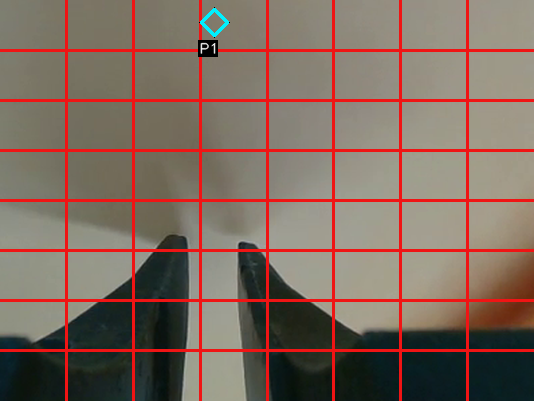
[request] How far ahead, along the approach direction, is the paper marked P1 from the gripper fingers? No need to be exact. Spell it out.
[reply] Twenty-nine millimetres
